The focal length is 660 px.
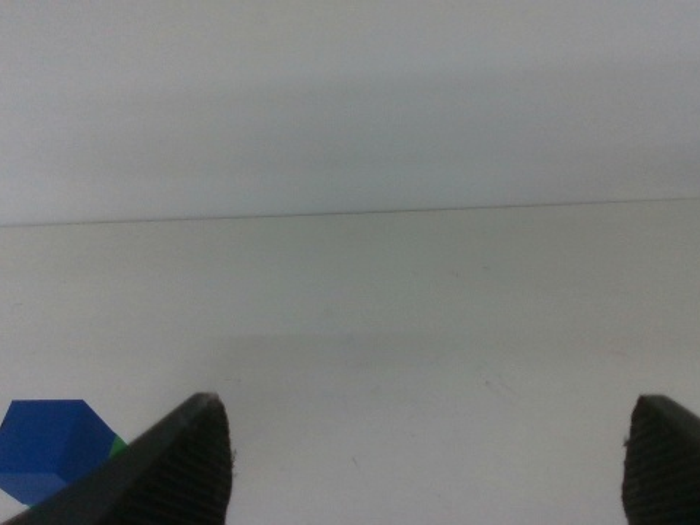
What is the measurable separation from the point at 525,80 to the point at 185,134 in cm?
34.0

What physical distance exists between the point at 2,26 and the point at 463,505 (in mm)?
576

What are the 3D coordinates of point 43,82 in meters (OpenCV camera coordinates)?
(-0.295, -0.174, 0.656)

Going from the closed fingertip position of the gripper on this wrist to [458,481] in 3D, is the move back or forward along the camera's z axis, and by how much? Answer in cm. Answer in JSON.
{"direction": "forward", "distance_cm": 39.2}

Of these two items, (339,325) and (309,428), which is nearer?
(309,428)

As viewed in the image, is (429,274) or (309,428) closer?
(309,428)

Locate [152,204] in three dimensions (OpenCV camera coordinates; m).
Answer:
(-0.225, -0.066, 0.769)

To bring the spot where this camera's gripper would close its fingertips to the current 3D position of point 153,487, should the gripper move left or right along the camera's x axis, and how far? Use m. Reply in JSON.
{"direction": "left", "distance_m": 0.039}

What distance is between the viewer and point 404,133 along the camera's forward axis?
651mm

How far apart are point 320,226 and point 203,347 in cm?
18.7

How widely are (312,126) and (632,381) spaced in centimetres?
37.8

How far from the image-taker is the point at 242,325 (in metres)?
0.66

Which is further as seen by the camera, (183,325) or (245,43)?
(183,325)

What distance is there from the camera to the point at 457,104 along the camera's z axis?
24.35 inches

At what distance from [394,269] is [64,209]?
40.0cm

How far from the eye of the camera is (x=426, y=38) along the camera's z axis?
57.3 cm

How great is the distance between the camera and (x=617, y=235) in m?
0.65

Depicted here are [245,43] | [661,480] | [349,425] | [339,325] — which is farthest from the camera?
[339,325]

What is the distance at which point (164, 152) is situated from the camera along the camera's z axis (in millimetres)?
706

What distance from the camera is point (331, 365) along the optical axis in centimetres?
60.6

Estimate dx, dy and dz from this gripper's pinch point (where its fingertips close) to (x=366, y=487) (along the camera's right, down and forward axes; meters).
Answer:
(0.000, 0.145, 0.403)

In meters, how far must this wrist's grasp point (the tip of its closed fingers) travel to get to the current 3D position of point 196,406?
0.04

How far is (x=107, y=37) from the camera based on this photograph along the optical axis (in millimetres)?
610

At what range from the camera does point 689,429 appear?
98 millimetres

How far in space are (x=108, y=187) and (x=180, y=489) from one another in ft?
2.33

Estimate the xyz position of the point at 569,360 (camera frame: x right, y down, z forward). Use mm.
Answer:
(191, 86, 566)

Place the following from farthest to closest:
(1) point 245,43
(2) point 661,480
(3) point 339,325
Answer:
(3) point 339,325 → (1) point 245,43 → (2) point 661,480
